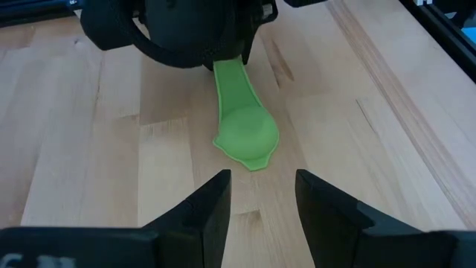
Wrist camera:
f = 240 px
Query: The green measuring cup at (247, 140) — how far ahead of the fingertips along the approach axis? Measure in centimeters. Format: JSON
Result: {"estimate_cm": 8.4}
